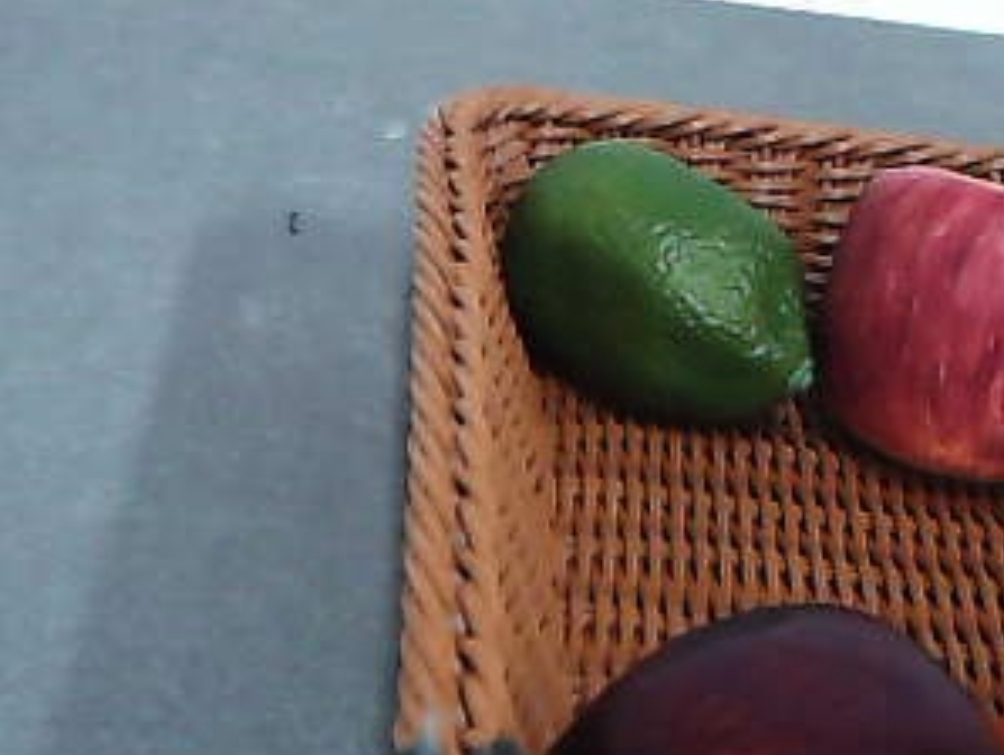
From end to end, how long is the green fruit at column 655, row 288? Tell me briefly.
Answer: 81 millimetres.
